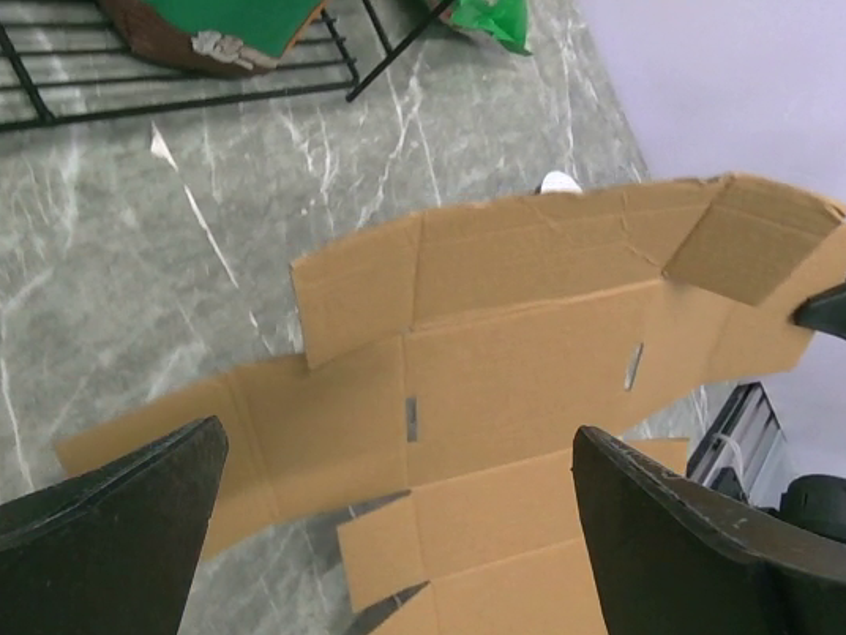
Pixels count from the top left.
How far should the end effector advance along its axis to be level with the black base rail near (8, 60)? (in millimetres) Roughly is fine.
212
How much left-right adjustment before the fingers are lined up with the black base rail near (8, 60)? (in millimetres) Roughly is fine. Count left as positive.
+192
